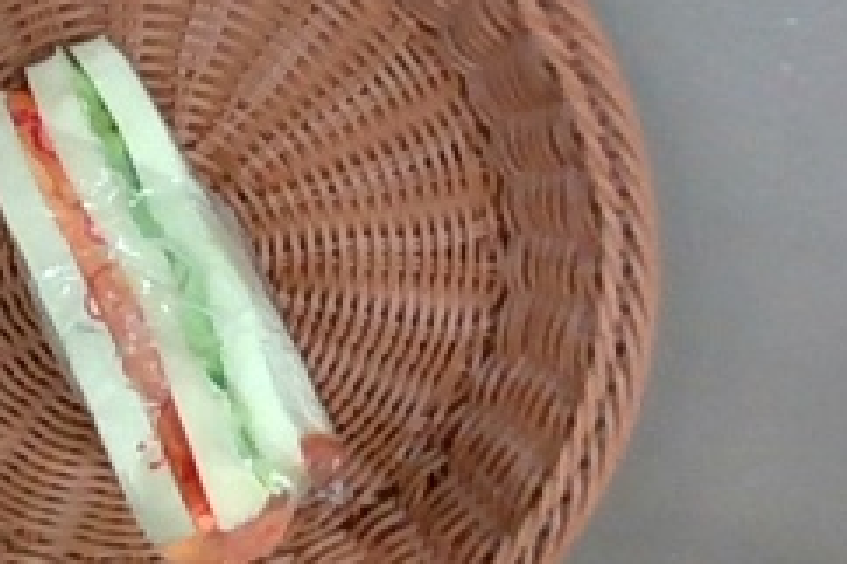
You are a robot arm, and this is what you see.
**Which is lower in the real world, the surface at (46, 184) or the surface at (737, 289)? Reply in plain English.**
It's the surface at (737, 289).

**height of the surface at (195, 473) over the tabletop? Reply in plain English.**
Its height is 12.2 cm.

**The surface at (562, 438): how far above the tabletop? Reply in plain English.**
It's 5.6 cm up.

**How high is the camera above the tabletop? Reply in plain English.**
It's 42.1 cm up.

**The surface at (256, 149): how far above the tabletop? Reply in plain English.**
It's 1.9 cm up.

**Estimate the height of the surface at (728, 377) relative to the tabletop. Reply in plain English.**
Its height is 0.0 cm.

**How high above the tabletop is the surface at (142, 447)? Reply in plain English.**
It's 11.5 cm up.

